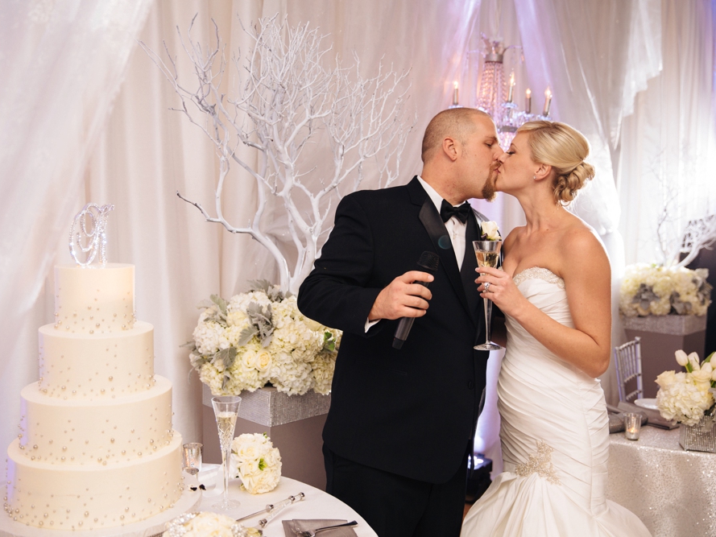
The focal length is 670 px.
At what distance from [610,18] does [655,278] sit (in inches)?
97.1

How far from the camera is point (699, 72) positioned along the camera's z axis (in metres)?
7.70

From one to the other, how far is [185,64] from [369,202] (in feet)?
5.12

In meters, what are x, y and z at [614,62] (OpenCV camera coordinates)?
(2.40, -1.93, 6.31)

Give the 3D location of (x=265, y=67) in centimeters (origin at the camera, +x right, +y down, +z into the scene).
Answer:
(-43, -94, 312)

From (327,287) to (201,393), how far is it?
64.2 inches

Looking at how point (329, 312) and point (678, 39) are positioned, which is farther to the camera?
point (678, 39)

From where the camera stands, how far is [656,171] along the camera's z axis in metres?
7.04

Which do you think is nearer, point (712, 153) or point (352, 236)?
point (352, 236)

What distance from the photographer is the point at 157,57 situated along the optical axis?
10.2 feet

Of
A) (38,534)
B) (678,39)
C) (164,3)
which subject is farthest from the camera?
(678,39)

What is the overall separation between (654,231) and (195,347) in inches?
219

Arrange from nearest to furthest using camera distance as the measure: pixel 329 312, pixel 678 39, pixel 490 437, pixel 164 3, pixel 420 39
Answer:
1. pixel 329 312
2. pixel 164 3
3. pixel 420 39
4. pixel 490 437
5. pixel 678 39

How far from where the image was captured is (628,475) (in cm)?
322

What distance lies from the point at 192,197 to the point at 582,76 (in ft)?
12.0

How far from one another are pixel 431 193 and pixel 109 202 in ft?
5.14

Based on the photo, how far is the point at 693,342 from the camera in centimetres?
647

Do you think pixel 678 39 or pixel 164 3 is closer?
pixel 164 3

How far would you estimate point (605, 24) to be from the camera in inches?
246

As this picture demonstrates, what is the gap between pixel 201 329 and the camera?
3016 millimetres

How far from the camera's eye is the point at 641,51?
658 centimetres

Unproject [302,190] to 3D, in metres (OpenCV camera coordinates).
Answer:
(-0.30, -0.42, 3.64)

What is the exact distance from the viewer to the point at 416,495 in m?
2.31
